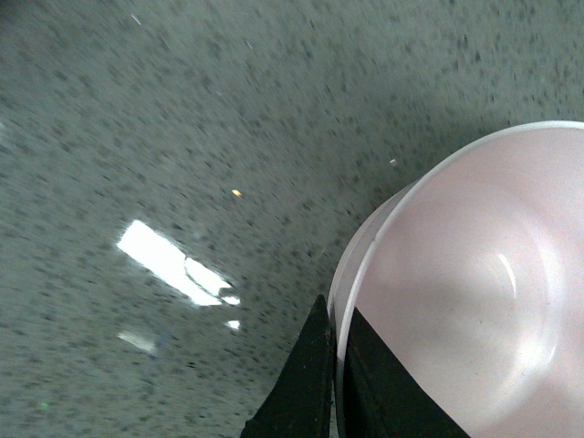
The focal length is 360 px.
what is distance of the bowl at [447, 275] to the camera
Answer in a sentence.

In camera coordinates, the bowl at [447, 275] has a depth of 0.136 metres.

What's the as-the-crow-flies distance from the spot at [421, 289] to the bowl at [447, 275]? Answer in a sentence.

The estimated distance from the bowl at [447, 275] to the spot at [421, 289] is 0.011 metres.

Please report the distance between the lens and the spot at [282, 42]. Answer in a sentence.

In this image, the depth of the spot at [282, 42] is roughly 0.137 metres.

Report the depth value at the spot at [122, 294]. Answer in a sentence.

The spot at [122, 294] is at a depth of 0.134 metres.

Any idea how far the spot at [120, 347] is from the spot at [453, 42]? Answer in a sentence.

The real-world distance between the spot at [120, 347] and the spot at [453, 42] is approximately 0.172 metres.

